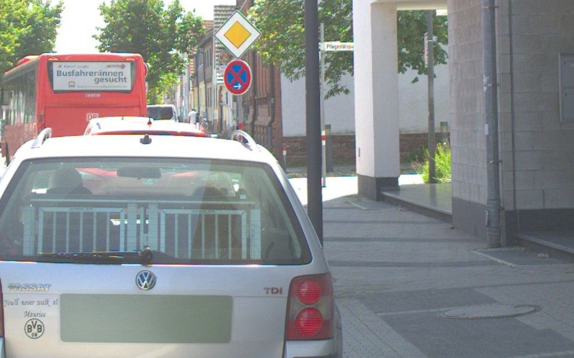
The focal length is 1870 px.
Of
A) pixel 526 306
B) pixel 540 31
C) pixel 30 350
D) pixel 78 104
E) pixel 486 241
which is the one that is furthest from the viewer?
pixel 78 104

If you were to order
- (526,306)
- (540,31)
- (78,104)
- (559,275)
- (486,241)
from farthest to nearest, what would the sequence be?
(78,104) → (486,241) → (540,31) → (559,275) → (526,306)

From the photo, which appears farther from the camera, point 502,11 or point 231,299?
point 502,11

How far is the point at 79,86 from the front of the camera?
41.6 m

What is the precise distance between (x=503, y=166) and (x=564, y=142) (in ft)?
3.49

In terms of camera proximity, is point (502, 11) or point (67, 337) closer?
point (67, 337)

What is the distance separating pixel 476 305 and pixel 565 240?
4.57 m

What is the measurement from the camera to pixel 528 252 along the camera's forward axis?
18.9 m

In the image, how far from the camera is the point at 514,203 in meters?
19.6

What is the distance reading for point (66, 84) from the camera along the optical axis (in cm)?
4155

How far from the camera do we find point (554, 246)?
18682 millimetres

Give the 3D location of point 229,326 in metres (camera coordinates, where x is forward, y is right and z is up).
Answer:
(7.32, -0.22, -0.57)

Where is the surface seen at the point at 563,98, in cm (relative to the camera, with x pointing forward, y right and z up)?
(1951, 286, 83)

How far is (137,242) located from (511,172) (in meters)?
12.3

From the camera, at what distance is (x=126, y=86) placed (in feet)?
137

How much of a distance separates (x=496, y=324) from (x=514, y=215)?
619 centimetres

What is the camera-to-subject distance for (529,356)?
38.2ft

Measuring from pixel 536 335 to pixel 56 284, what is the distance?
232 inches

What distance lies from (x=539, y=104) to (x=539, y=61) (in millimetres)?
444

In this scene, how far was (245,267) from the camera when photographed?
24.6ft

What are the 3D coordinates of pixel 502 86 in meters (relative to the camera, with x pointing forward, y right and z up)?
(19.50, 2.23, 0.96)

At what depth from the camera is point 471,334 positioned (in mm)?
12927
